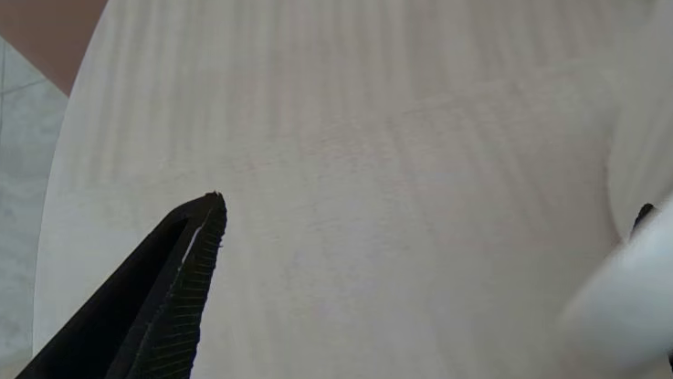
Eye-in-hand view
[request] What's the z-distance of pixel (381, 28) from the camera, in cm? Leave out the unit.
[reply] 21.4
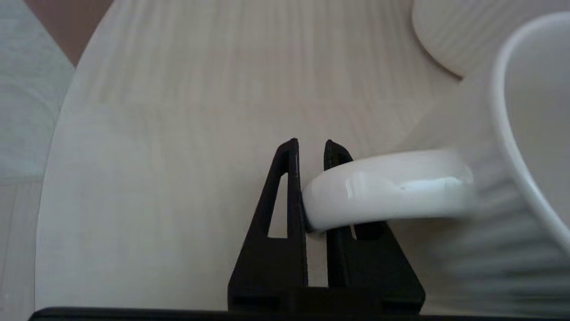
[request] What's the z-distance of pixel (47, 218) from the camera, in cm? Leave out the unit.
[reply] 12.5
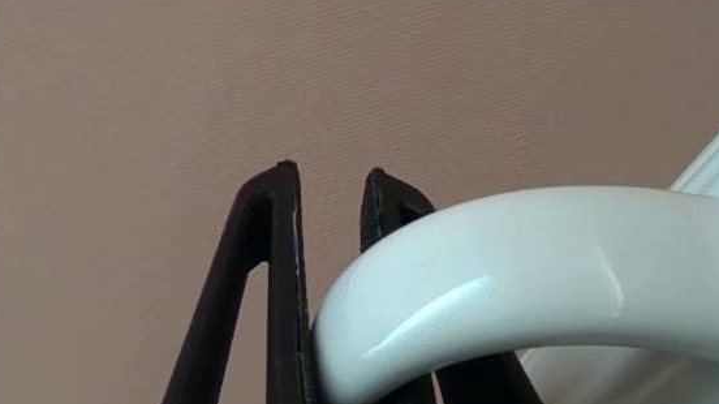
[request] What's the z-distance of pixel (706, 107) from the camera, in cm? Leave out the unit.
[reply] 29.6
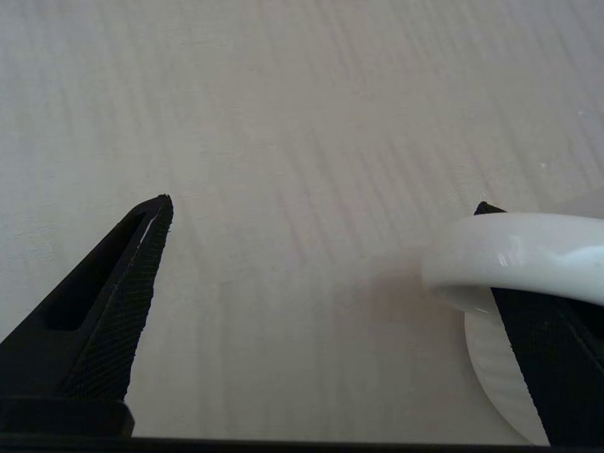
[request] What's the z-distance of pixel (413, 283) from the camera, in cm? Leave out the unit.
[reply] 15.7
